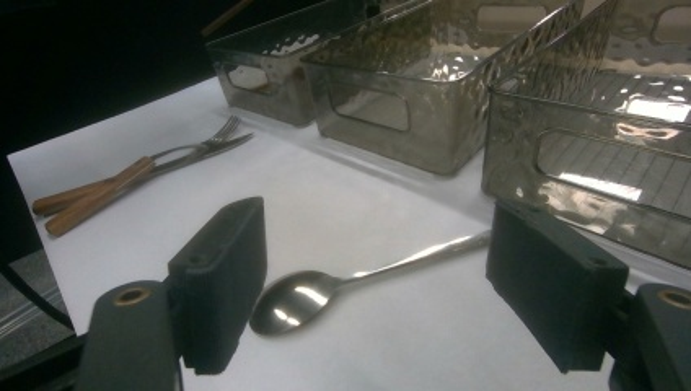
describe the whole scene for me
a metal spoon lies on a white surface between two dark gripper fingers. off to the left, a fork and a knife with wooden handles are crossed over each other. three see-through, smoky-tinted bins stand in a row at the back.
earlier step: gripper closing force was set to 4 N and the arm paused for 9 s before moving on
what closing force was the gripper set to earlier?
the gripper's closing force was set to 4 N.
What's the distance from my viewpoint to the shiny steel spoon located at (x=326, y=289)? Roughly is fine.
205 mm
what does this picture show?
it shows a robot gripper's view of a spoon, a crossed fork and knife, and three clear tinted bins.
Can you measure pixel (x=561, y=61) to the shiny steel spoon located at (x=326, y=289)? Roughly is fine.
250 mm
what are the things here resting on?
a white tabletop
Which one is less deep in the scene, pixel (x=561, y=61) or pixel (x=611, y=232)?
pixel (x=611, y=232)
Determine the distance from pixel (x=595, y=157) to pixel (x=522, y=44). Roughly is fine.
102 mm
